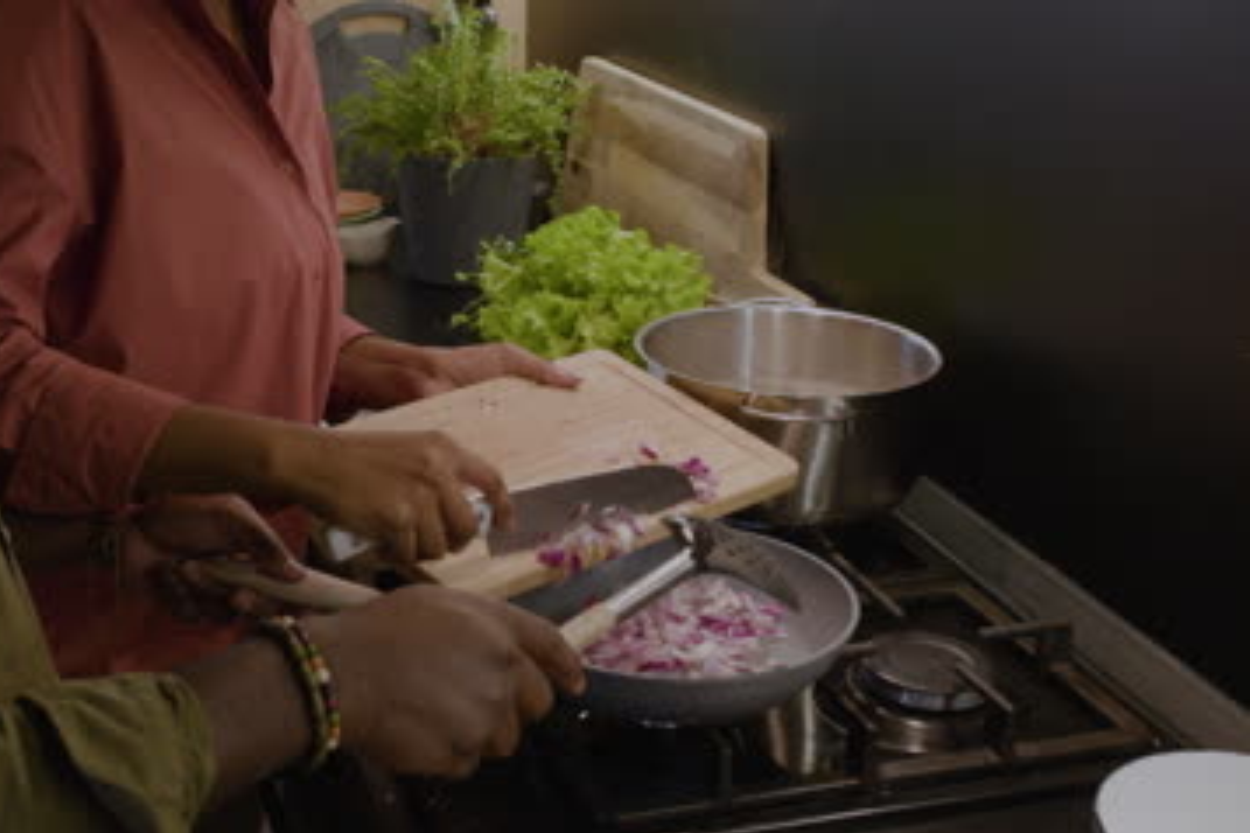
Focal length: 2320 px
### which is nearer, the chef's knife or the green leafy lettuce
the chef's knife

### What's the camera's distance to the beaded bracelet (m)?
1.22 m

### distance the green leafy lettuce at (582,285) and the beaded bracelet at (309,684)
[m]
0.89 m

